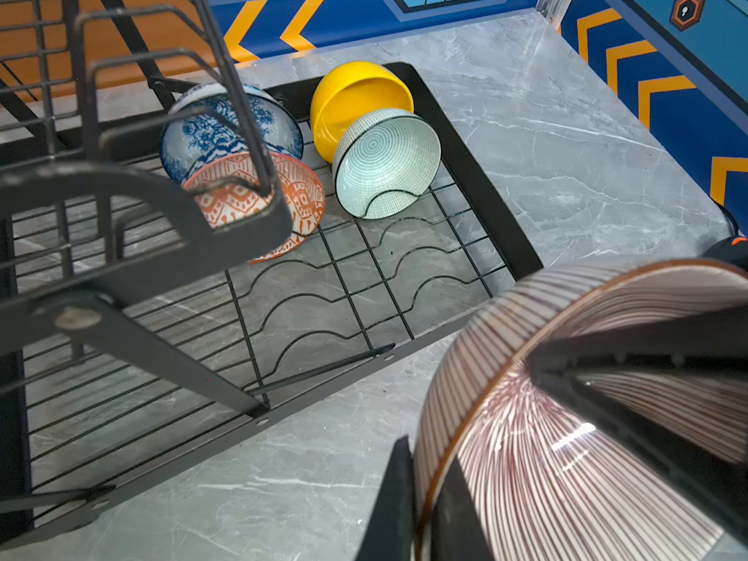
Tapping the striped bowl at pixel 577,510 on its left edge sends it which way, toward the centre or away from the centre of the image? away from the centre
Which side should I shove the striped bowl at pixel 577,510 from, left or right, so it slides out of the frame across the more distant side edge? right
